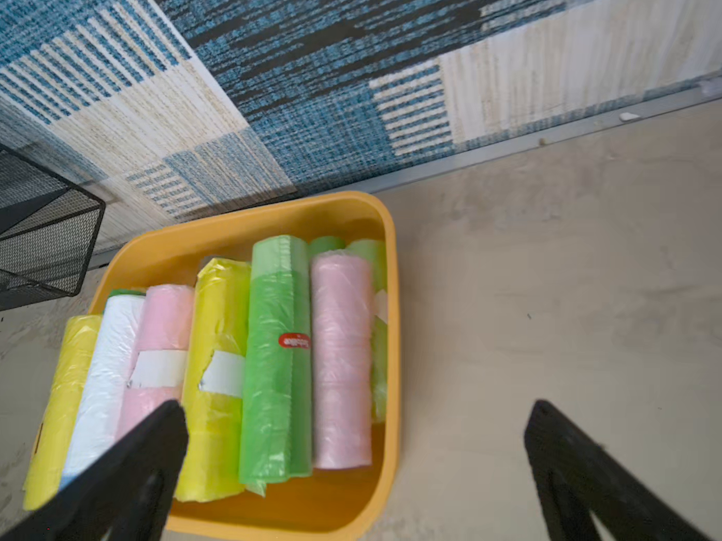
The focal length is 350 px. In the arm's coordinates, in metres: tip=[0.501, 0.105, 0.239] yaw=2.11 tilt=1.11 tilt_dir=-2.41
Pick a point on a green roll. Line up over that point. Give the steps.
Green roll: at (279, 351)
Where the gripper would land: (462, 469)
Offset right in the image ≈ -0.092 m
Offset up in the image ≈ 0.057 m
Image right, in the arm's axes = (cos(yaw), sin(yaw)) = (cos(2.11), sin(2.11)) = (-0.513, 0.858)
Image up, in the arm's axes = (-sin(yaw), cos(yaw)) = (-0.858, -0.513)
Move = offset right × image right + offset up × image up = -0.092 × (-0.513, 0.858) + 0.057 × (-0.858, -0.513) = (-0.002, -0.108) m
Target = tip + move = (0.501, 0.105) + (-0.002, -0.108) = (0.499, -0.003) m
Length of the move = √((-0.002)² + (-0.108)²) = 0.108 m
Lined up before moving (within 0.02 m)? 0.108 ≥ 0.02, so no
